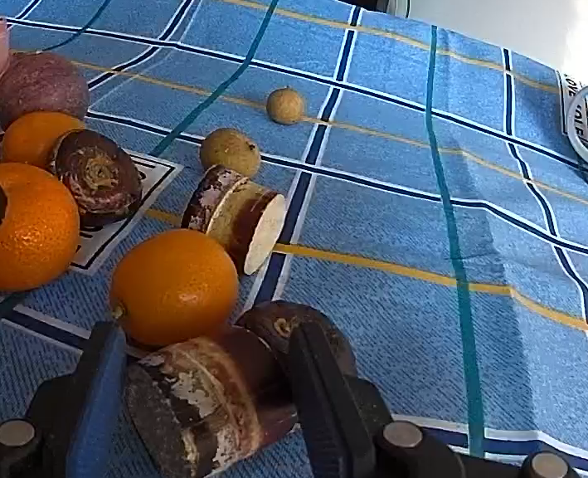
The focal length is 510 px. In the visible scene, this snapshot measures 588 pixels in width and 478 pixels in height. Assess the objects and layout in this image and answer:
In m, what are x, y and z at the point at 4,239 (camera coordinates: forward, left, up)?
(0.136, 0.087, -0.001)

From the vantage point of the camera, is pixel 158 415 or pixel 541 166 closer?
pixel 158 415

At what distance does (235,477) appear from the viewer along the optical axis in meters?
0.12

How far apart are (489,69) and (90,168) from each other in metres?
0.38

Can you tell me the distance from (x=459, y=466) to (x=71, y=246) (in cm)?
13.3

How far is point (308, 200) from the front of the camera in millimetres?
248

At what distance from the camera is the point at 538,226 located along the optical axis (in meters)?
0.28

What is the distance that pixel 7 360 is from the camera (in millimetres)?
129

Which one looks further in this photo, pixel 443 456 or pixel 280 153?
pixel 280 153

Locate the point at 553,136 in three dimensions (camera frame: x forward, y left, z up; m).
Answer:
(0.416, -0.240, 0.087)

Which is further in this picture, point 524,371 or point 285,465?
point 524,371

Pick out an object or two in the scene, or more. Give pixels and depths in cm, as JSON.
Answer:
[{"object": "brown cut chunk", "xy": [211, 406], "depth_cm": 10.7}, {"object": "table", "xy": [571, 381], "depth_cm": 17.9}]

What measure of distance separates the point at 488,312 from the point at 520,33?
1302mm

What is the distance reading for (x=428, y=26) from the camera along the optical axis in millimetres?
457

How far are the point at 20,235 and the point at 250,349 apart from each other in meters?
0.08

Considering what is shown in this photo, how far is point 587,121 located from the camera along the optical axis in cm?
42.6

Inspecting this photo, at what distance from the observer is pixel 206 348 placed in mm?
117

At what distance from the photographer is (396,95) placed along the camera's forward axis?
0.41 m
